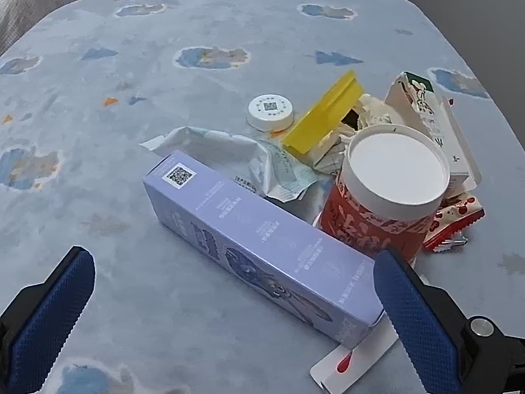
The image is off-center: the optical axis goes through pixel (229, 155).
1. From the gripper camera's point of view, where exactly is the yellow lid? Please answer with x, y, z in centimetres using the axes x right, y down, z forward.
5.8, -3.2, 22.1
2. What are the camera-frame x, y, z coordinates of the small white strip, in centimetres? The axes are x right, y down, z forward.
5.9, 10.1, 14.6
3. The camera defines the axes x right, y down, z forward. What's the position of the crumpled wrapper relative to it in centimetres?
-0.1, -0.4, 21.4
